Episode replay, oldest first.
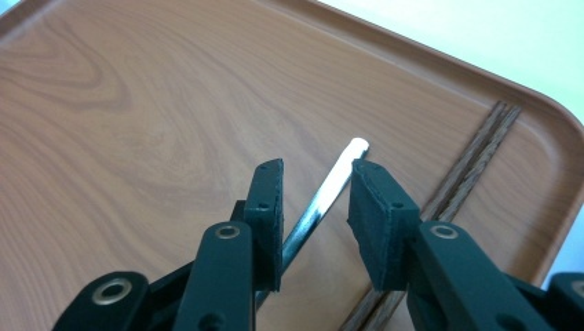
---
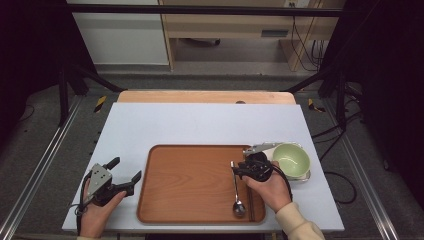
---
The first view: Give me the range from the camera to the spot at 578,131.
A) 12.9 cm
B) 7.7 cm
A
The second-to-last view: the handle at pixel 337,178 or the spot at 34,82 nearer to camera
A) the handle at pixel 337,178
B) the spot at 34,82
A
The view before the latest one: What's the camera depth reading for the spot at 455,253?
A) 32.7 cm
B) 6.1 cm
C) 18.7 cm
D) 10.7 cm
B
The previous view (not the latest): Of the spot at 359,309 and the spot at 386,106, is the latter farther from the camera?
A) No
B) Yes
B
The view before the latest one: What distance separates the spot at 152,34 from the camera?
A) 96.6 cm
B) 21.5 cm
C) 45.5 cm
B
